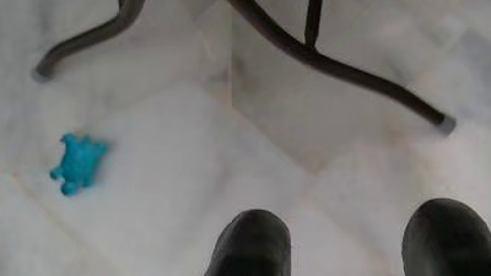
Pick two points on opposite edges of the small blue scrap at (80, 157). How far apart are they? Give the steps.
Real size ≈ 9.5 cm
Edges: (68, 195), (88, 135)
Size in the image = √((88 - 68)² + (195 - 135)²) = 63 px
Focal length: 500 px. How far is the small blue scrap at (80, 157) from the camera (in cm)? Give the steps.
Distance from the camera = focal length × real size / size in the image = 500 × 9.5 / 63 = 75.4 cm
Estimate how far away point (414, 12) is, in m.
0.790
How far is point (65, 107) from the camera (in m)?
0.774
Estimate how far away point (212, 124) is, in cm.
74.9
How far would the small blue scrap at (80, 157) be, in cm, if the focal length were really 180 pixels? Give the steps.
Distance from the camera = focal length × real size / size in the image = 180 × 9.5 / 63 = 27.1 cm
